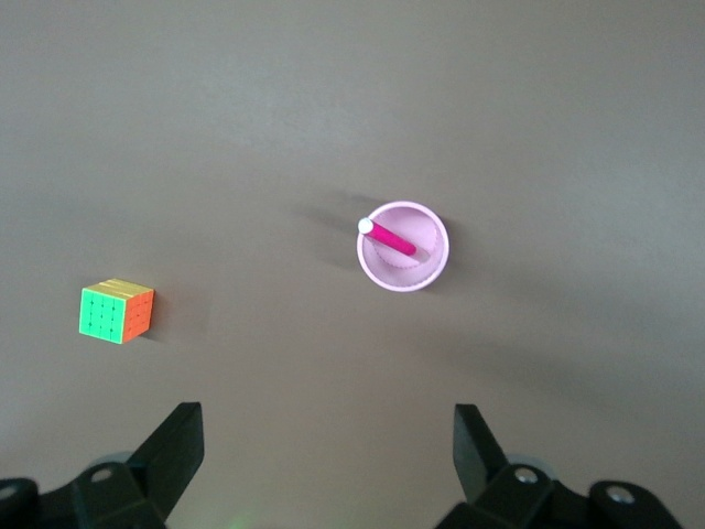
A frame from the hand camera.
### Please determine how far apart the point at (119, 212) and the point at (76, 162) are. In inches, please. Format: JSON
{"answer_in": 3.3}

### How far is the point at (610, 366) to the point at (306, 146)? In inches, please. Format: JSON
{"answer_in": 17.8}

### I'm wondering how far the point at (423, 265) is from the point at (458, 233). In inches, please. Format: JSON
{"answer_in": 2.3}

